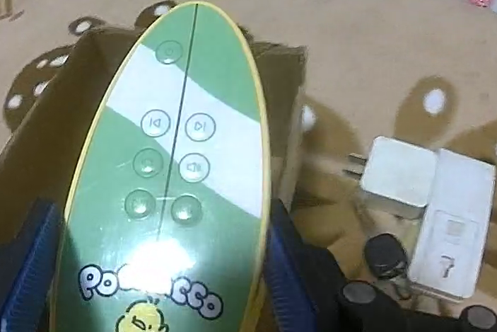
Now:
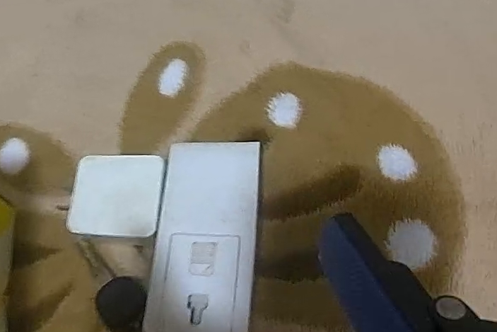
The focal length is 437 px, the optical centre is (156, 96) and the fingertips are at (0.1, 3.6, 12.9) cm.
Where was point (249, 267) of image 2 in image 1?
[481, 247]
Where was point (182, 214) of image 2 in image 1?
[444, 198]
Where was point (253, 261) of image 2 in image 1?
[483, 244]
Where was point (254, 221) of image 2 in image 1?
[487, 217]
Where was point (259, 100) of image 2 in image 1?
[492, 139]
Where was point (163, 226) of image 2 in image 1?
[432, 203]
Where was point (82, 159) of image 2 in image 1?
[376, 138]
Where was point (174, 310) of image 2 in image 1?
[431, 263]
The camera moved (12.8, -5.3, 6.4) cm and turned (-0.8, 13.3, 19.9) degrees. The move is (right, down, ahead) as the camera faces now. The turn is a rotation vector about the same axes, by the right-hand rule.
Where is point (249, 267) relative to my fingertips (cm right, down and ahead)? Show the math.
Same point in image 1: (481, 247)
Lens distortion: noticeable, but triangulation still works here
Corrected for the turn = (481, 247) rotated by (0.8, -13.3, -19.9) degrees = (370, 133)
Disparity in y = 133 - 267 = -134 px
Pixels from centre = 133 - 96 = 37 px
Depth = (focal length · move down - pixels from centre · move ahead) / disparity = (437 · (-5.3) - 37 · 6.4) / (-134) = (-2316.1 - 236.8) / (-134) = -2552.9 / (-134) = 19.1 cm
Right of the camera ≈ 4.4 cm
Down from the camera ≈ 8.0 cm
From the fingertips = (right, down, depth) - fingertips = (4.4, 8.0, 19.1) - (0.1, 3.6, 12.9) = (4.3, 4.4, 6.2) cm
Between the fingers? no
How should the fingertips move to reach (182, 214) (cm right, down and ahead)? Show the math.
Same point in image 1: (444, 198)
Lens distortion: too large to triangulate
Depth ≈ 21.0 cm
Right of the camera = (x - centre x) · depth / focal length = (182 - 156) · 21.0 / 437 = 1.2 cm
Down from the camera = (y - centre y) · depth / focal length = (214 - 96) · 21.0 / 437 = 5.7 cm
From the fingertips = (right, down, depth) - fingertips = (1.2, 5.7, 21.0) - (0.1, 3.6, 12.9) = (1.1, 2.1, 8.1) cm
Between the fingers? no
